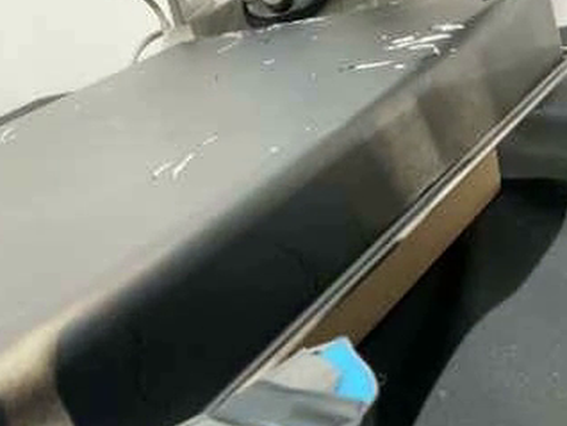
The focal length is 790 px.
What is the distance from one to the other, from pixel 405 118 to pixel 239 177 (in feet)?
0.26

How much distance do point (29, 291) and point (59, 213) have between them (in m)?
0.06

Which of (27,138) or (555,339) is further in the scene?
(27,138)

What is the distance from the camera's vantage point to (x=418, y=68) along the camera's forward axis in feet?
1.03

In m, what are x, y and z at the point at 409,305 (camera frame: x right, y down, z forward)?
(0.058, 0.043, 0.369)

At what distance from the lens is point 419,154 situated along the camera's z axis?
0.992ft

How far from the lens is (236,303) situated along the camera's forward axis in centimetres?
22.0

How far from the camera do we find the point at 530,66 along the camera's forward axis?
1.245ft

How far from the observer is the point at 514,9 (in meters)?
0.38

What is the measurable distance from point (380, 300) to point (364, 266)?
10.1 centimetres

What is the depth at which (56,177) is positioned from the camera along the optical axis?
306 millimetres

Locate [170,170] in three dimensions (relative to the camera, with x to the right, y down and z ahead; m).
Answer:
(-0.039, -0.015, 0.274)

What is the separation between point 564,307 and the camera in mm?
333

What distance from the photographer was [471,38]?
0.34 m

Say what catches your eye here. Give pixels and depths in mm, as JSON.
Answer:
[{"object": "black tray", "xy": [197, 186], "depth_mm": 250}]

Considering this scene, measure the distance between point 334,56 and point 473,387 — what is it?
0.16m

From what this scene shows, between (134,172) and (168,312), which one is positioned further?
(134,172)

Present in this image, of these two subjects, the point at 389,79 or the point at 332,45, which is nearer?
the point at 389,79
